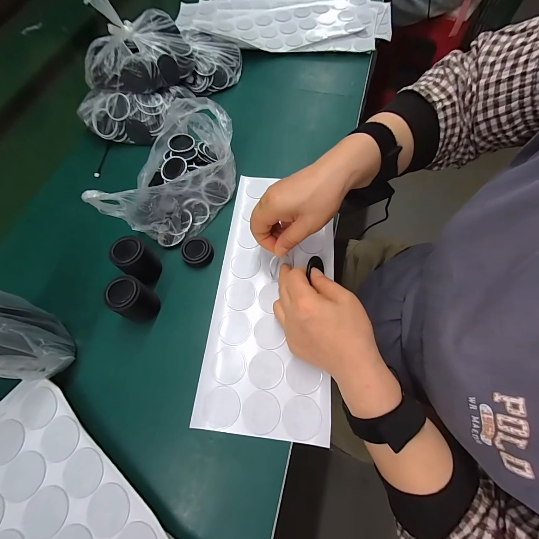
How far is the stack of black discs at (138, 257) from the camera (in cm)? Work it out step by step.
Edges: (115, 241), (157, 281)
Actual size ≈ 6.9 cm
Size in the image = sqrt((157 - 115)^2 + (281 - 241)^2) = 58 px
Focal length ≈ 270 px
Distance = focal length * actual size / size in the image = 270 * 6.9 / 58 = 32.1 cm
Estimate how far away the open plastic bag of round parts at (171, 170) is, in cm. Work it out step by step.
Edges: (219, 105), (108, 215)
Actual size ≈ 20.9 cm
Size in the image = sqrt((219 - 108)^2 + (215 - 105)^2) = 156 px
Distance = focal length * actual size / size in the image = 270 * 20.9 / 156 = 36.2 cm
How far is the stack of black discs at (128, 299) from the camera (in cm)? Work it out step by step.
Edges: (108, 284), (156, 316)
Actual size ≈ 6.5 cm
Size in the image = sqrt((156 - 108)^2 + (316 - 284)^2) = 58 px
Distance = focal length * actual size / size in the image = 270 * 6.5 / 58 = 30.3 cm
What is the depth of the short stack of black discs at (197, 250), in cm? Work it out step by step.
Edges: (180, 251), (214, 251)
Actual size ≈ 4.3 cm
Size in the image = 214 - 180 = 34 px
Distance = focal length * actual size / size in the image = 270 * 4.3 / 34 = 34.1 cm
